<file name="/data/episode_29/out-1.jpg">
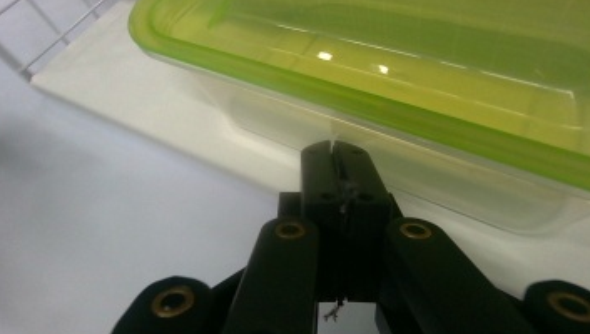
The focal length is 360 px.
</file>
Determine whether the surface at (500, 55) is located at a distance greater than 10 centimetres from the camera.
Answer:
yes
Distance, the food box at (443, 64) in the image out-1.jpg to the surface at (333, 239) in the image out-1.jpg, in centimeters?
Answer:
Around 12.2 centimetres, point to point.
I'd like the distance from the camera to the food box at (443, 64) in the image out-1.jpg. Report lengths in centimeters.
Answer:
Maybe 16.4 centimetres.
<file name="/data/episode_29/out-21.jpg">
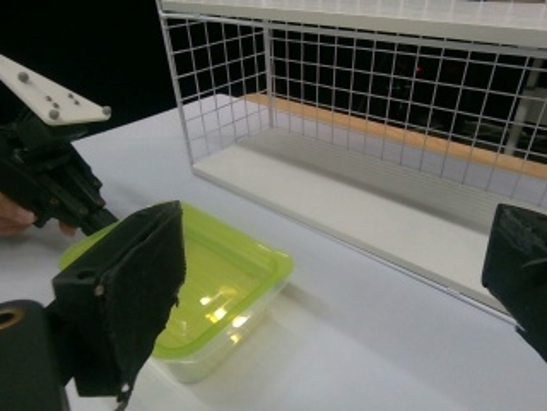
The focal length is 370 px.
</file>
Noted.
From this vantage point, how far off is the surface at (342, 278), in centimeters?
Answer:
The surface at (342, 278) sits about 31.9 centimetres away.
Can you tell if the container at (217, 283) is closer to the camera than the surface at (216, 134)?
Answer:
yes
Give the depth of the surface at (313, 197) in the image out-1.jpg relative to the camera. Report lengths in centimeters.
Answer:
That's 7.9 centimetres.
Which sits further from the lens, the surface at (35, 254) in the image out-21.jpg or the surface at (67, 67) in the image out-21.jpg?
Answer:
It's the surface at (67, 67) in the image out-21.jpg.
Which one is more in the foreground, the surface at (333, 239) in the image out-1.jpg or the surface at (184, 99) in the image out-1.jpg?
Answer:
That would be the surface at (333, 239) in the image out-1.jpg.
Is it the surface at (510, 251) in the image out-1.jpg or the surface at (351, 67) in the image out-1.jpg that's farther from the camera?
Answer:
The farther one is the surface at (351, 67) in the image out-1.jpg.
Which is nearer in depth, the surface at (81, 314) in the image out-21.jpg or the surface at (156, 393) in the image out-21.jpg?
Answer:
It's the surface at (81, 314) in the image out-21.jpg.
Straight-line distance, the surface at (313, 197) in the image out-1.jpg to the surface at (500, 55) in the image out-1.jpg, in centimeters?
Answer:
About 12.9 centimetres, straight-line.
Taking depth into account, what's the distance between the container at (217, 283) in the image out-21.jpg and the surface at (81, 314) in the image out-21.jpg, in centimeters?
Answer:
I get 25.3 centimetres.
